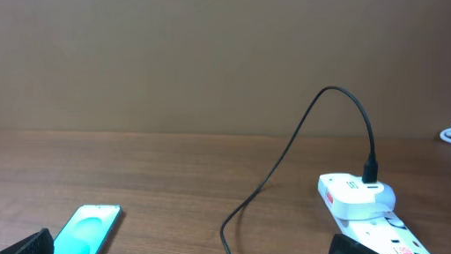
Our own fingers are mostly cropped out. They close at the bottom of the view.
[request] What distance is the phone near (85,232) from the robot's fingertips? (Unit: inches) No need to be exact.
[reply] 13 in.
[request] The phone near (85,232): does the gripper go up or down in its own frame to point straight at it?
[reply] Down.
